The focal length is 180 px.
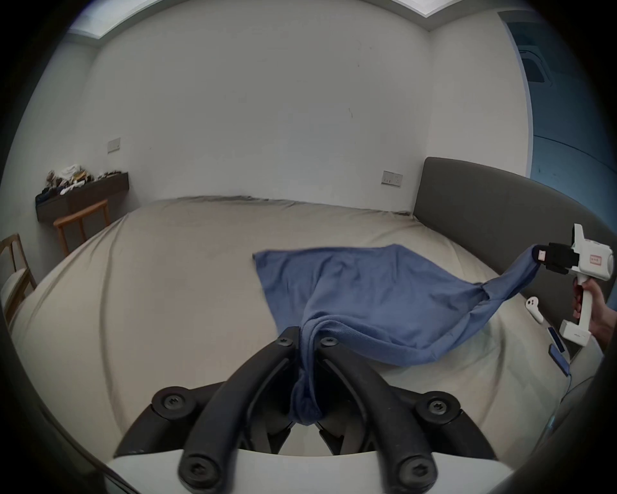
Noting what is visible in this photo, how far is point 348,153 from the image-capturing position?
108.2cm

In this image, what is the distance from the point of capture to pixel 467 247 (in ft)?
2.583

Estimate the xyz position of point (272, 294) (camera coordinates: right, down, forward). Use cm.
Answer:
(-7.7, 10.0, 38.0)

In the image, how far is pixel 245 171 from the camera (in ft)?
3.442

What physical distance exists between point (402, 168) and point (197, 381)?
59.84 inches

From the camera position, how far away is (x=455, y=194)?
0.863 m

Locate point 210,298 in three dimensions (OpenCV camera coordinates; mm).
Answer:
(-205, 106, 339)

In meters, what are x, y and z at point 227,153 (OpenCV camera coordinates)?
(-0.512, -0.593, 0.974)

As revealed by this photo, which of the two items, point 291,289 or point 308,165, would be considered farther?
point 308,165

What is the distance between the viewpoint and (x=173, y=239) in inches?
21.28

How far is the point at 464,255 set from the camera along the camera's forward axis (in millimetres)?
719

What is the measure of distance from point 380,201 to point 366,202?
11.3 cm

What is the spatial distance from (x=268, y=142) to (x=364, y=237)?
80.6 centimetres

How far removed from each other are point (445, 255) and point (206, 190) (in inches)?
55.88

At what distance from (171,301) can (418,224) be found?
4.440ft

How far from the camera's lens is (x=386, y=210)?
4.281 ft

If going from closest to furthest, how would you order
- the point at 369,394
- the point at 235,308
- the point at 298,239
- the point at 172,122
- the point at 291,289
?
the point at 369,394
the point at 235,308
the point at 291,289
the point at 298,239
the point at 172,122

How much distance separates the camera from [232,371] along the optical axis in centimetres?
21.3

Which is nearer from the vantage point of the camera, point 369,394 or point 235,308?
point 369,394

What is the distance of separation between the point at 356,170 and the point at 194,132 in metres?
1.105

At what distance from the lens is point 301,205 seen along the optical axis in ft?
3.670

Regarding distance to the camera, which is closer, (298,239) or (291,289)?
(291,289)

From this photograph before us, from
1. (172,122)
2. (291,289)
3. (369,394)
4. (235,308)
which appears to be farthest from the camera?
(172,122)
